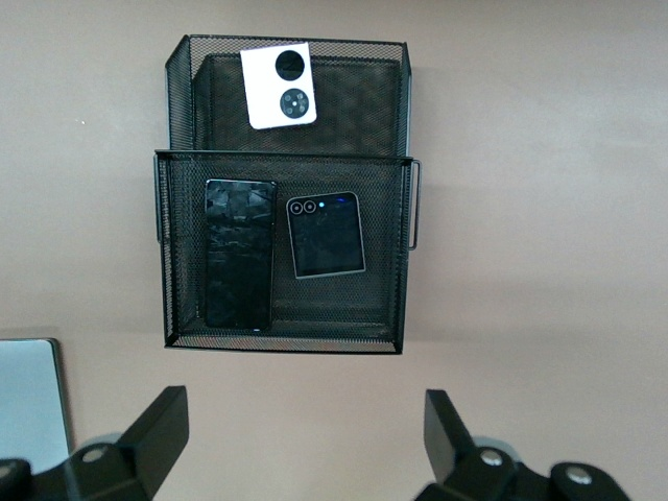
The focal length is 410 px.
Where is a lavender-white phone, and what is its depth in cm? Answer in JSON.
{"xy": [278, 87], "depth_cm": 43.7}
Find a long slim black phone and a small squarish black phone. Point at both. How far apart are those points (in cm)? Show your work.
Long slim black phone: at (241, 255), depth ~ 41.0 cm
Small squarish black phone: at (325, 233), depth ~ 40.4 cm
Offset in the image plane ~ 8.8 cm
Depth offset = 41.0 - 40.4 = 0.6 cm
Straight-line distance = sqrt(offset in the image plane**2 + depth offset**2) = sqrt(8.8**2 + 0.6**2) = 8.8 cm
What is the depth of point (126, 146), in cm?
53.0
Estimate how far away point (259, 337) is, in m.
0.43
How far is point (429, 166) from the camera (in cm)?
53.4
